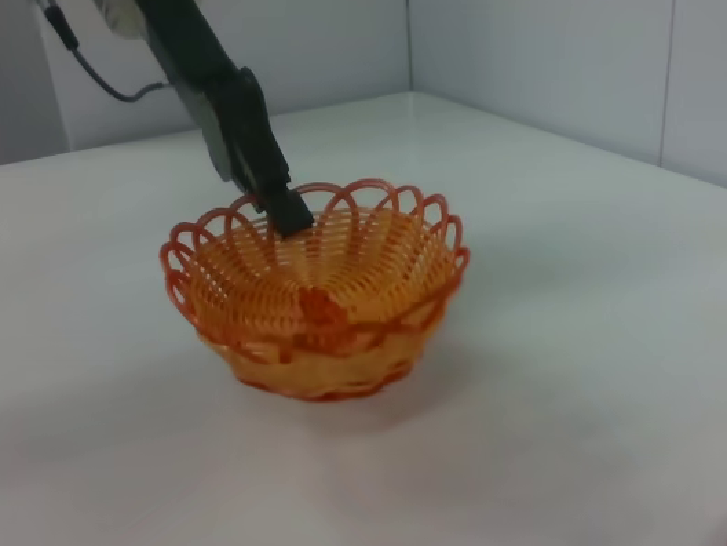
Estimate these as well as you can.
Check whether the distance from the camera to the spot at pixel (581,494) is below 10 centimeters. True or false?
false
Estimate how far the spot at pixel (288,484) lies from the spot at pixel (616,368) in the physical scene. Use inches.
6.9 inches
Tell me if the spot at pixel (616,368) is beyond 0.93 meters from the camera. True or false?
false
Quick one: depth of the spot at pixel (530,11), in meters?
0.812 meters
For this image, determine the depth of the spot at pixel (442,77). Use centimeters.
99.1 centimeters
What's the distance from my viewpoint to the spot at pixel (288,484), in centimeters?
35.5 centimeters
